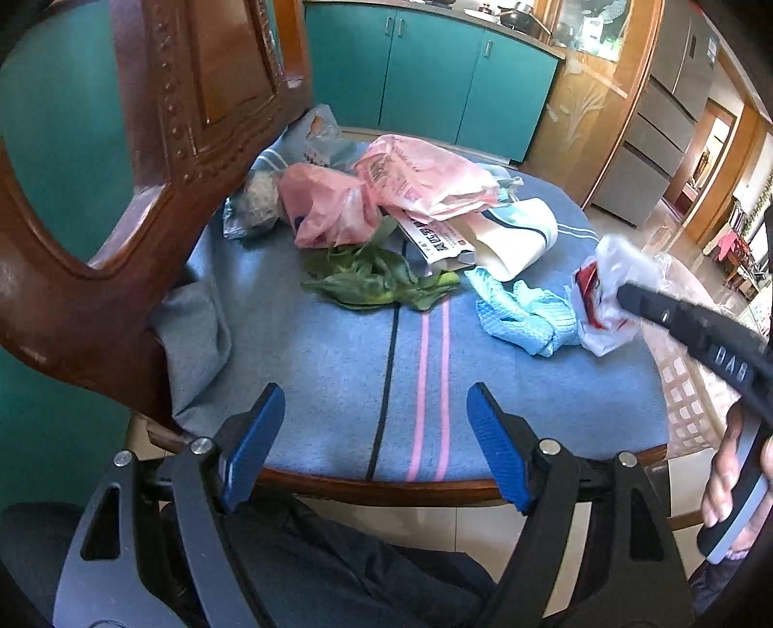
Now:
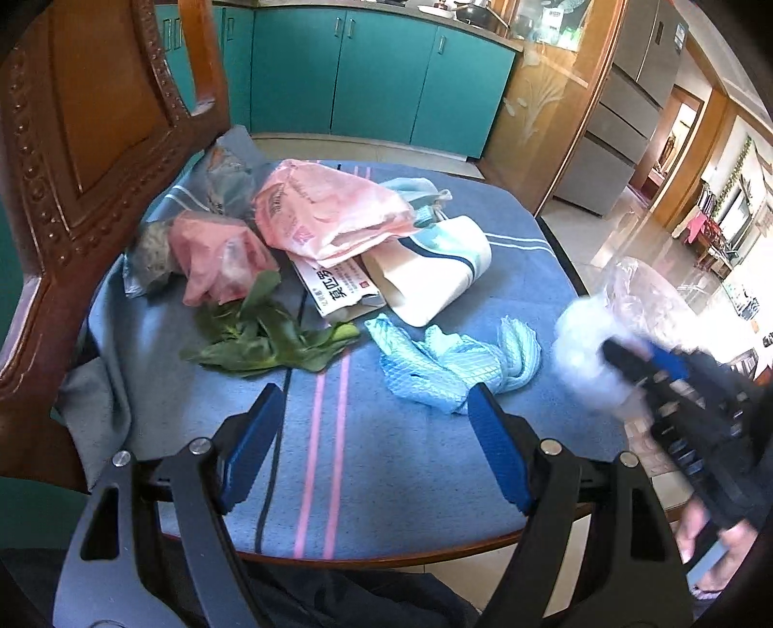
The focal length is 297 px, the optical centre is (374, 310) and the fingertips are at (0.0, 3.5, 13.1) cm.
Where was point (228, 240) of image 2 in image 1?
[351, 188]
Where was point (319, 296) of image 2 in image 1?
[425, 248]
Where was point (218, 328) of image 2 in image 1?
[331, 267]
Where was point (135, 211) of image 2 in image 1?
[247, 156]
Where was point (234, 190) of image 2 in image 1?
[341, 153]
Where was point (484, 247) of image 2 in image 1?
[553, 225]
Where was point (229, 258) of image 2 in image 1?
[350, 204]
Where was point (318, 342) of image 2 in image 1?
[426, 285]
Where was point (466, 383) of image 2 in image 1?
[552, 325]
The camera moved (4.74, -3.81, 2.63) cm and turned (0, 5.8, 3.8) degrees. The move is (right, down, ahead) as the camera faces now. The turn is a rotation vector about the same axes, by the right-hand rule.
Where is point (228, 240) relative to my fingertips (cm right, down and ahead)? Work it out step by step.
Match in image 1: (351, 188)
Lens distortion: too large to triangulate
Depth by eye ~ 15.9 cm
Right of the camera ~ -8.7 cm
Down from the camera ~ -4.2 cm
Offset = (right, down, depth) - fingertips = (-8.7, -4.2, 15.9) - (0.0, 3.5, 13.1) = (-8.7, -7.7, 2.8) cm
Between the fingers? no
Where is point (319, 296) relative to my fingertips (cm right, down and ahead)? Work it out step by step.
Match in image 1: (425, 248)
Lens distortion: small
With the camera's turn undone = (425, 248) rotated by (0, -5.8, -3.8) degrees = (390, 246)
Parallax in x = 390 - 319 = 71 px
Pixels from centre = 390 - 374 = 16 px
Depth = (focal length * move right - pixels from centre * move ahead) / parallax = (297 * 4.74 - 16 * 2.63) / 71 = (1407.78 - 42.08) / 71 = 1365.7 / 71 = 19.2 cm
Right of the camera = (x - centre x) * depth / focal length = (319 - 374) * 19.2 / 297 = -3.6 cm
Down from the camera = (y - centre y) * depth / focal length = (296 - 310) * 19.2 / 297 = -0.9 cm
Offset = (right, down, depth) - fingertips = (-3.6, -0.9, 19.2) - (0.0, 3.5, 13.1) = (-3.6, -4.4, 6.1) cm
Between the fingers? no
